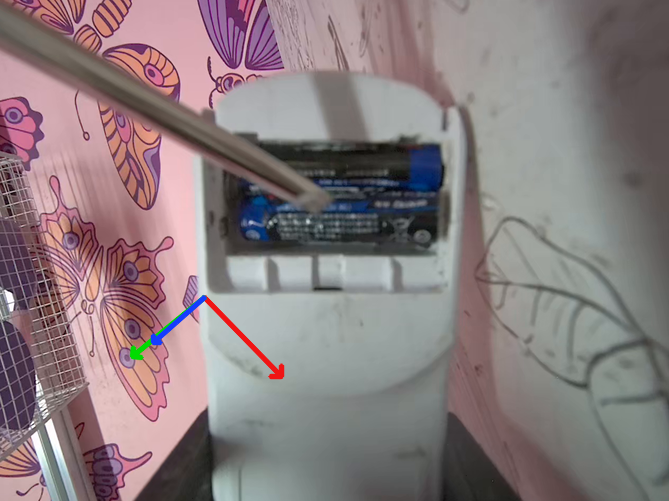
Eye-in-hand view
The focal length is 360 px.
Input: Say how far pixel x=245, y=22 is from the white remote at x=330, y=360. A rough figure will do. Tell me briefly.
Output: About 19 inches, straight-line.
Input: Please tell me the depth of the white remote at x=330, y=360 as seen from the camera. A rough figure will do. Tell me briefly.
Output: 3 inches from the camera.
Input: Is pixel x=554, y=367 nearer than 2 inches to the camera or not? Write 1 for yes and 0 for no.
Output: 0
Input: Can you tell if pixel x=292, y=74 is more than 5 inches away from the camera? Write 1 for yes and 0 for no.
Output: 0
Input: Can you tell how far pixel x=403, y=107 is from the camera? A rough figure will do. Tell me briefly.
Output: I'd estimate 3 inches.
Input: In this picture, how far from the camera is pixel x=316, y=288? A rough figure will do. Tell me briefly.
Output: About 3 inches.
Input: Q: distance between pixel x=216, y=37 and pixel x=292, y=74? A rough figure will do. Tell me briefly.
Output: ~18 inches
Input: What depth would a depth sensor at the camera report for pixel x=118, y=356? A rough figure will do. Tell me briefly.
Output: The depth is 19 inches.
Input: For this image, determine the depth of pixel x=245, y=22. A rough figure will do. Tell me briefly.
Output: Looks like 18 inches.
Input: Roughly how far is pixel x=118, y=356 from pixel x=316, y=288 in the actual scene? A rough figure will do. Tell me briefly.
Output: Around 20 inches.
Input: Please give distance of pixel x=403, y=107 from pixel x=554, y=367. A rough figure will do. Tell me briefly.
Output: Around 2 inches, point to point.
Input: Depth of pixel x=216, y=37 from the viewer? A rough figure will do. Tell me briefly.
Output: Its depth is about 18 inches.
